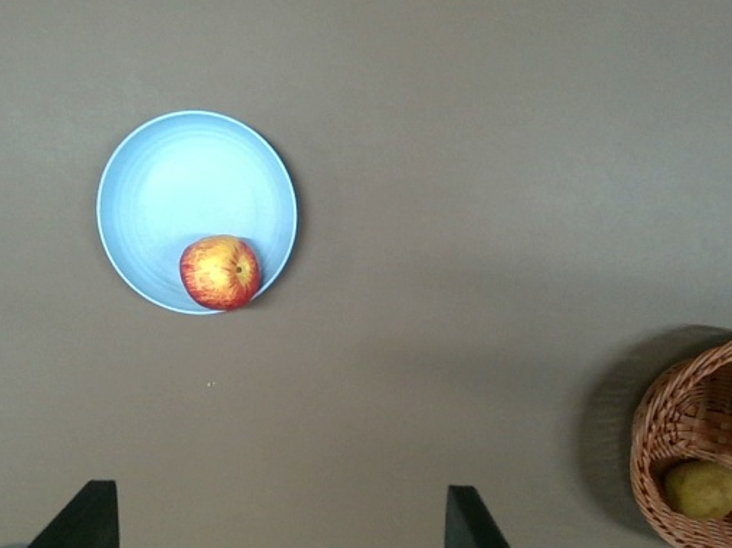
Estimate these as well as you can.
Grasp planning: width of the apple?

7.5 cm

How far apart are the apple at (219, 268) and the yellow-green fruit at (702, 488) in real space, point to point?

52.6 cm

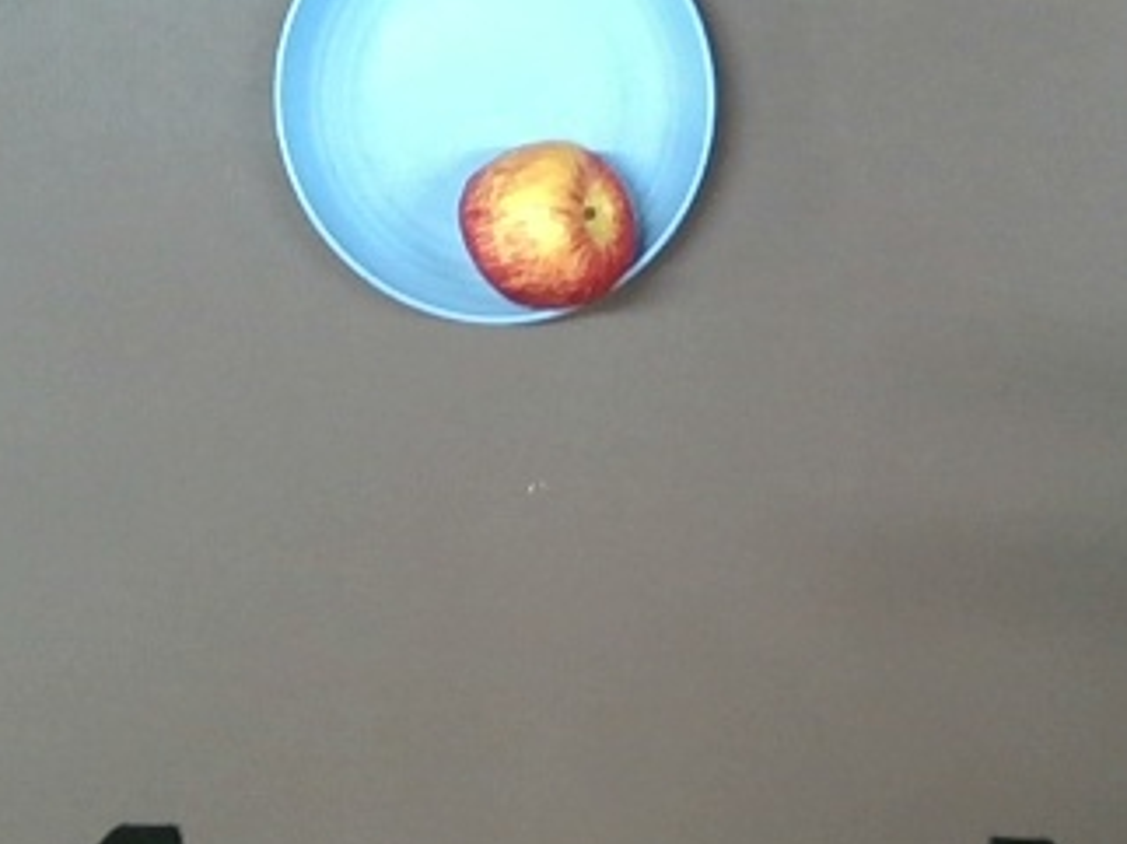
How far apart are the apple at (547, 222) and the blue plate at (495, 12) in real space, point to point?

11.2 cm

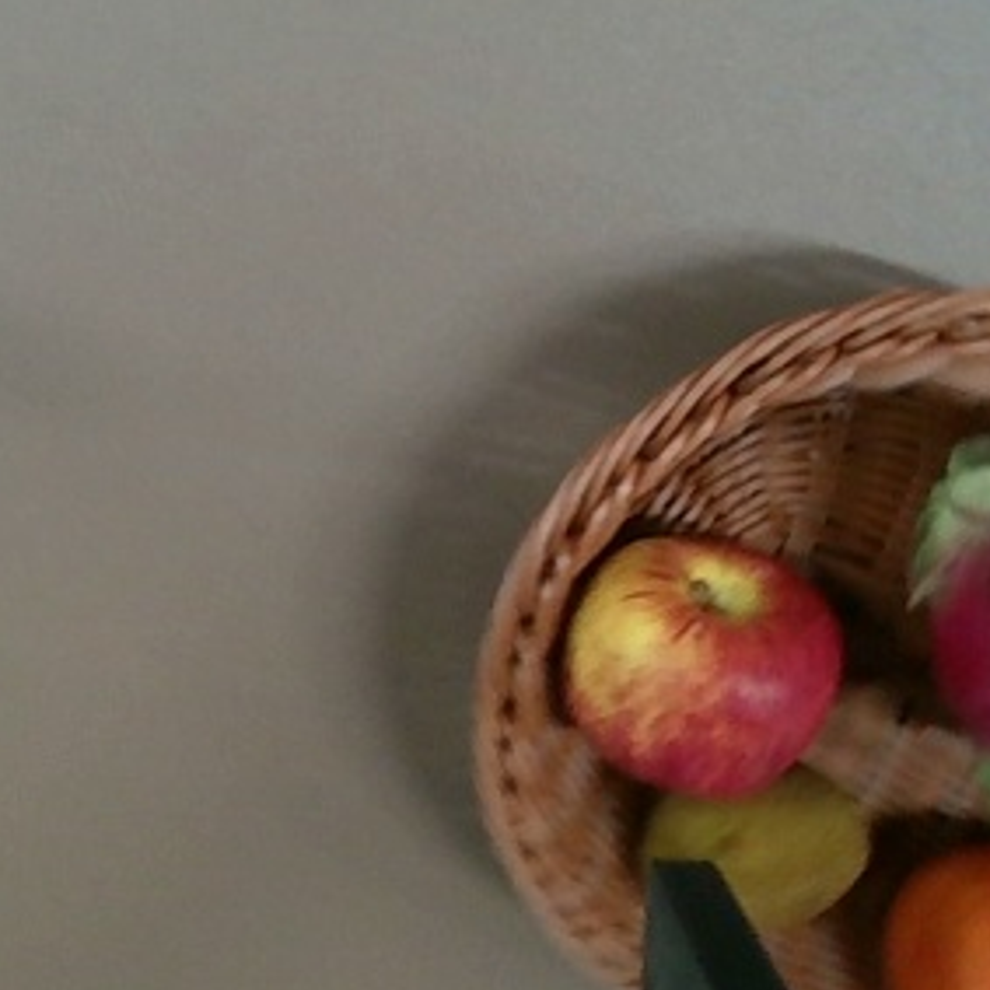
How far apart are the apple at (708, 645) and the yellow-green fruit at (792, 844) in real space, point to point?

8.0 cm

